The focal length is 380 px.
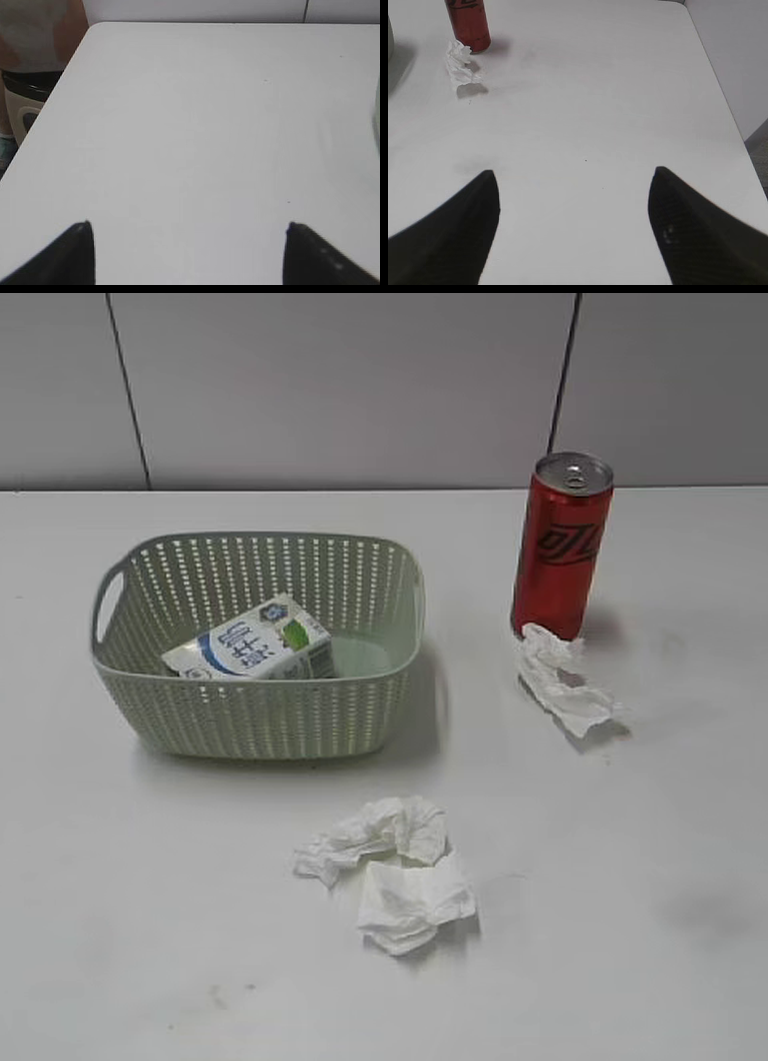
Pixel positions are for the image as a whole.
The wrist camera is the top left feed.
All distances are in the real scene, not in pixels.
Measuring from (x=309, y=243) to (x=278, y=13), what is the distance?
632mm

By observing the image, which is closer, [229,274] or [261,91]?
[229,274]

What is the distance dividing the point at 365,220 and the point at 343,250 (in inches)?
1.87

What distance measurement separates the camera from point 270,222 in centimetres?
40.7

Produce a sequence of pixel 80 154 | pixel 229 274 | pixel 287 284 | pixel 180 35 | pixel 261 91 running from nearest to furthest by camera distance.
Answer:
pixel 287 284
pixel 229 274
pixel 80 154
pixel 261 91
pixel 180 35

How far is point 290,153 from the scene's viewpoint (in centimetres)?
48.0

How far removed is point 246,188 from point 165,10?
15.23 inches

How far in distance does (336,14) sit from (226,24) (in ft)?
0.607

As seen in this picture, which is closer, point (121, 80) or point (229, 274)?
point (229, 274)

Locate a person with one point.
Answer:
(11,27)

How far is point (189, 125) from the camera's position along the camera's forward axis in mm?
515

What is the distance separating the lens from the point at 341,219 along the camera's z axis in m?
0.409

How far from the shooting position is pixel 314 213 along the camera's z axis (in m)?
0.415

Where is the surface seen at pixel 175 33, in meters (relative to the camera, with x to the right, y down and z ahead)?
(-0.026, -0.193, 0.682)

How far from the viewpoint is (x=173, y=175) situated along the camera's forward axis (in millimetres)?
452

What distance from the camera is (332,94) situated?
1.843 ft

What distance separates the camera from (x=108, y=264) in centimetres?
37.3

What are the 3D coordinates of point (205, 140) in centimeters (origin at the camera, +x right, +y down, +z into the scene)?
(2.1, -0.2, 49.4)
